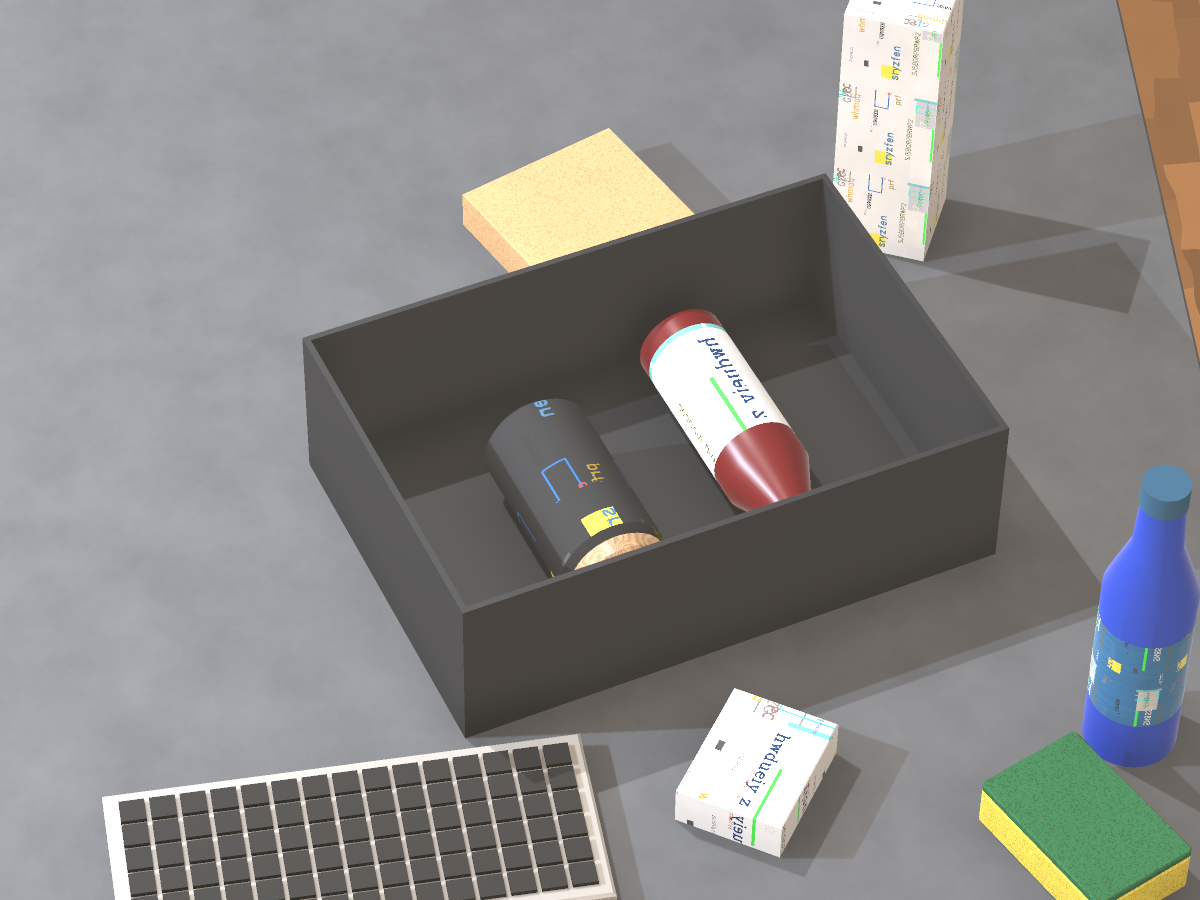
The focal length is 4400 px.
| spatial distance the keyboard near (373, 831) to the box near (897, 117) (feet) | 2 |
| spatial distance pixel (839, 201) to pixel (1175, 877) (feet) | 2 |
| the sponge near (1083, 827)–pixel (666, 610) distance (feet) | 1 |
